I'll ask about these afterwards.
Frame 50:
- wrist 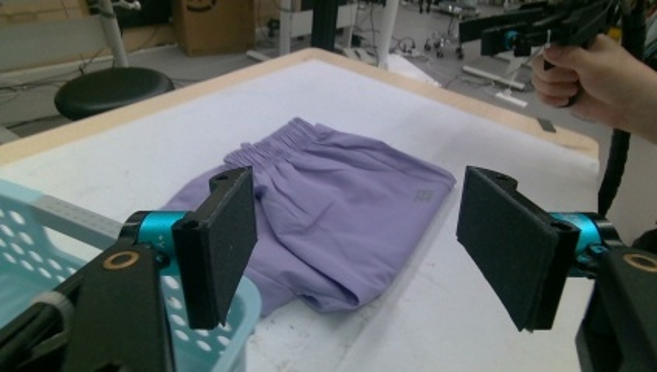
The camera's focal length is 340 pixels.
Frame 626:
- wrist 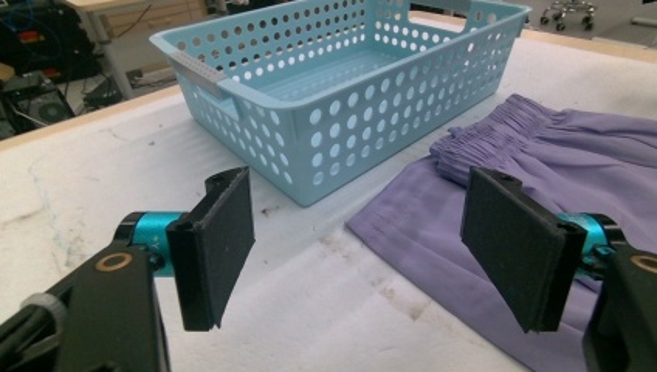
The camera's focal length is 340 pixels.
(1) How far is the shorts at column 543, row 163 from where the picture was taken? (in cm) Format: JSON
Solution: {"estimate_cm": 23.7}
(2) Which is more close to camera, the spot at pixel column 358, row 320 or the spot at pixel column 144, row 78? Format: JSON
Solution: {"estimate": "spot at pixel column 358, row 320"}
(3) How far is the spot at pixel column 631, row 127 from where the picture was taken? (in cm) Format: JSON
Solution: {"estimate_cm": 25.2}
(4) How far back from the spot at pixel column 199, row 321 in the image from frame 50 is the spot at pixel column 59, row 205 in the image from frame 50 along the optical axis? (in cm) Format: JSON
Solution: {"estimate_cm": 10.3}
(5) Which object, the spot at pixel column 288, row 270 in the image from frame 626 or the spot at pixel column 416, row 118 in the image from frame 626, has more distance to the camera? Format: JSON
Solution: {"estimate": "spot at pixel column 416, row 118 in the image from frame 626"}
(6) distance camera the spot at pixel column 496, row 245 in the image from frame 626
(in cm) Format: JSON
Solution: {"estimate_cm": 9.2}
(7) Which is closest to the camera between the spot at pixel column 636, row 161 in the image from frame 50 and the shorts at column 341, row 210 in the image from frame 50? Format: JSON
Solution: {"estimate": "shorts at column 341, row 210 in the image from frame 50"}
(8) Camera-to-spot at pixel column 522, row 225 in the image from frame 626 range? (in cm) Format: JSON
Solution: {"estimate_cm": 8.1}
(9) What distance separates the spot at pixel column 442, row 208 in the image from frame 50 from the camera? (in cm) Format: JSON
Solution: {"estimate_cm": 34.8}
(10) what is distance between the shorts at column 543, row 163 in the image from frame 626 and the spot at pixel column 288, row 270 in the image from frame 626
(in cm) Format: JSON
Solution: {"estimate_cm": 19.2}
